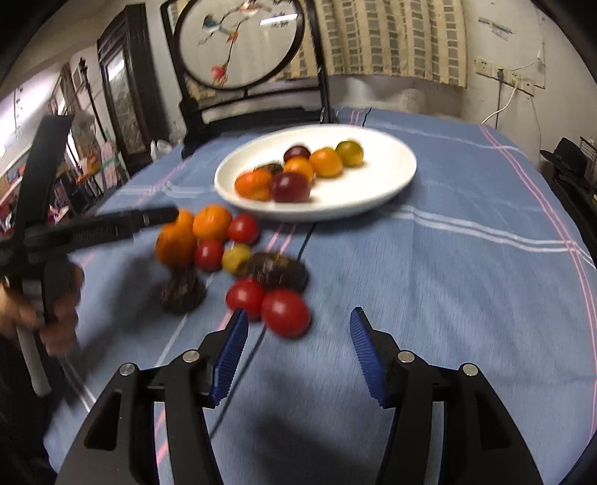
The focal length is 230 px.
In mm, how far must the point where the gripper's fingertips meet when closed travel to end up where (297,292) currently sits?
33

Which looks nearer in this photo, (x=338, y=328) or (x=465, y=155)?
(x=338, y=328)

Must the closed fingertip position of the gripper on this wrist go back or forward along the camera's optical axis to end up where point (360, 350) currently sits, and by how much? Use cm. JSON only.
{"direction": "back", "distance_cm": 3.1}

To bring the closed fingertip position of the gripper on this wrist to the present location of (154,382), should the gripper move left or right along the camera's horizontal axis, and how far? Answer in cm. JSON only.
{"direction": "left", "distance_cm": 5.4}

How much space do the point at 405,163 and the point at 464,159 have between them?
167 mm

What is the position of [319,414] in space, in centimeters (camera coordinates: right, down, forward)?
(1.2, 9.2, 10.9)

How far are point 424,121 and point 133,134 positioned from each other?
5.975 ft

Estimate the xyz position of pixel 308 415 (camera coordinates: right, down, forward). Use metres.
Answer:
(0.005, 0.094, 0.109)

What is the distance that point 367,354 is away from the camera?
0.287ft

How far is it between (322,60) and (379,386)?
464 millimetres

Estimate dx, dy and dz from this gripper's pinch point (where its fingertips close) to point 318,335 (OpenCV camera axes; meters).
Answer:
(0.011, 0.017, 0.017)

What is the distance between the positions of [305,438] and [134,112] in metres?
1.817

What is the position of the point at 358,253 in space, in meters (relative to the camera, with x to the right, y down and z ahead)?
(0.049, 0.000, 0.190)

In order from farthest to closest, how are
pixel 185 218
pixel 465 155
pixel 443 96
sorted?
pixel 443 96 > pixel 465 155 > pixel 185 218

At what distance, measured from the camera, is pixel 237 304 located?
0.148 meters

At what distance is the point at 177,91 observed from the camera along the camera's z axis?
109.2 cm

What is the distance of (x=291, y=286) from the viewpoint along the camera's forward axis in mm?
153

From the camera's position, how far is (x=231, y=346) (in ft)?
0.283

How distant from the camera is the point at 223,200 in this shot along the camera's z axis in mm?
284

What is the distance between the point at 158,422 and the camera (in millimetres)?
105

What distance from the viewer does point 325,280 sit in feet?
0.577

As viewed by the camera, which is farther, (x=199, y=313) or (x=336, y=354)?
(x=199, y=313)

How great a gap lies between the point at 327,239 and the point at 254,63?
1.051 m

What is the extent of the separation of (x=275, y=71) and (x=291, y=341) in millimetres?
462

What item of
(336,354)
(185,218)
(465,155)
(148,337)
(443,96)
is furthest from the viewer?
(443,96)

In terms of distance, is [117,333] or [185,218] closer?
[117,333]

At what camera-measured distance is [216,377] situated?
0.068m
